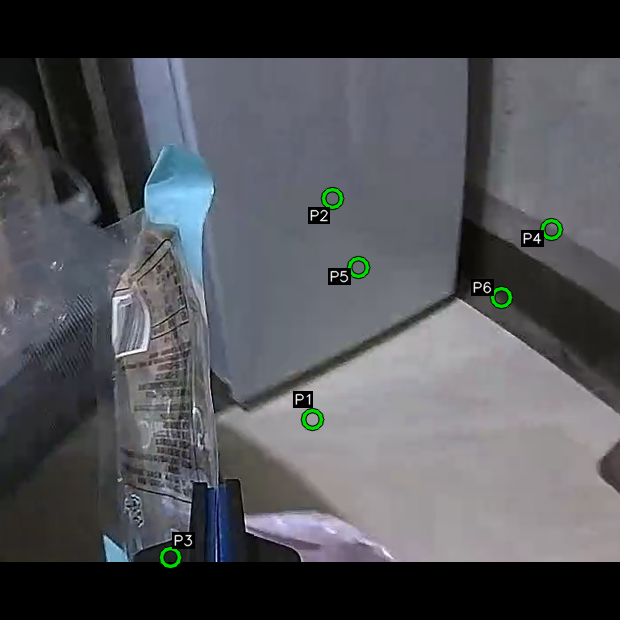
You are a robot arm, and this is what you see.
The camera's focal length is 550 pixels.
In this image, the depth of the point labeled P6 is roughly 1077 mm.
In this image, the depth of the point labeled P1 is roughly 863 mm.
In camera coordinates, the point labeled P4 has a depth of 922 mm.
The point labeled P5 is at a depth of 877 mm.
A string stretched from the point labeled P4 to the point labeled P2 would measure 432 mm.
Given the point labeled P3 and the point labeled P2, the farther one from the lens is the point labeled P2.
